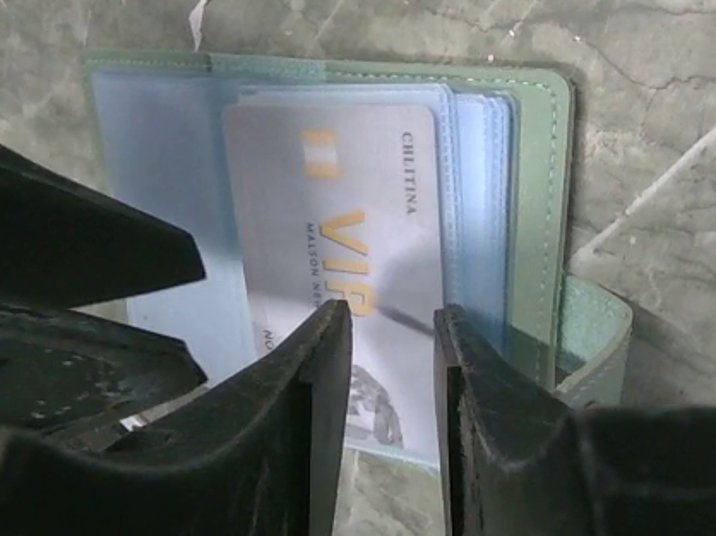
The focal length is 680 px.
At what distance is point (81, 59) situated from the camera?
223 millimetres

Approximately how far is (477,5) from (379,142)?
3.5cm

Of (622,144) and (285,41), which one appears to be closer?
(622,144)

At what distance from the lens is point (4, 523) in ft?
0.123

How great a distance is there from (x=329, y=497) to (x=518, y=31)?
3.75 inches

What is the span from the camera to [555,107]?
12.5 centimetres

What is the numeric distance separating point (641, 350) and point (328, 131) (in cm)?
8.2

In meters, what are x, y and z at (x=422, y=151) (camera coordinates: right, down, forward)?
(0.014, -0.025, 0.141)

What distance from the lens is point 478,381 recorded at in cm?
9.8

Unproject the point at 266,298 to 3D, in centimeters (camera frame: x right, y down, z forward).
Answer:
(-2.4, 0.8, 18.0)

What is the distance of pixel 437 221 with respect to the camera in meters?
0.144

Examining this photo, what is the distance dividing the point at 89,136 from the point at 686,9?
193mm

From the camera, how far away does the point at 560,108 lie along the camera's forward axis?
124 millimetres

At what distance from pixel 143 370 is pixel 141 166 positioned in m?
0.080

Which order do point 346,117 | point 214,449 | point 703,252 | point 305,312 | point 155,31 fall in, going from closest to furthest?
point 214,449 < point 703,252 < point 346,117 < point 305,312 < point 155,31

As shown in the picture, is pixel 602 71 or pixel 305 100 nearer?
pixel 602 71

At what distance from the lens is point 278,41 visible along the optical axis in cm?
16.7

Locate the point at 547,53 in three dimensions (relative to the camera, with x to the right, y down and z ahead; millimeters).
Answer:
(36, -41, 125)

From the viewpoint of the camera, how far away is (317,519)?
11.2 centimetres

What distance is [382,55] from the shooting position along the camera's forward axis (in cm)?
14.9

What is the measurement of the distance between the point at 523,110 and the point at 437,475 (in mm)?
99

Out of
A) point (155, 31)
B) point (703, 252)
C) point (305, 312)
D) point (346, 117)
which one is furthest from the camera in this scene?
point (155, 31)

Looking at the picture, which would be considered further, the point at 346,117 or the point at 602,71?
the point at 346,117
